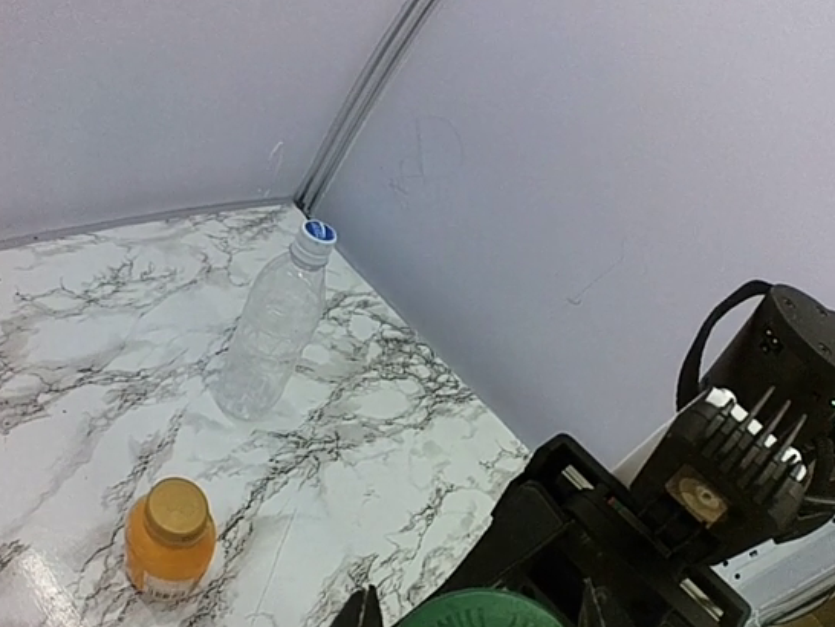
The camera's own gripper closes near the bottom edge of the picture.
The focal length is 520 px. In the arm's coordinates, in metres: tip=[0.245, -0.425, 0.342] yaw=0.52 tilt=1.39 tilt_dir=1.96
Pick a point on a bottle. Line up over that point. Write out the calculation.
Bottle: pixel (286, 300)
Spot straight below the gripper: (482, 617)
Gap right in the picture ≈ -0.064 m
Gap up in the picture ≈ 0.285 m
Picture right, in the arm's axes = (cos(yaw), sin(yaw)) = (cos(0.52), sin(0.52)) = (0.868, 0.497)
Picture up, in the arm's axes = (-sin(yaw), cos(yaw)) = (-0.497, 0.868)
Move = gap right × picture right + gap up × picture up = -0.064 × (0.868, 0.497) + 0.285 × (-0.497, 0.868) = (-0.197, 0.216) m
New position = tip + move = (0.245, -0.425) + (-0.197, 0.216) = (0.048, -0.209) m
Distance to move = √((-0.197)² + 0.216²) = 0.292 m
Lined up before moving (within 0.02 m)? 0.292 ≥ 0.02, so no
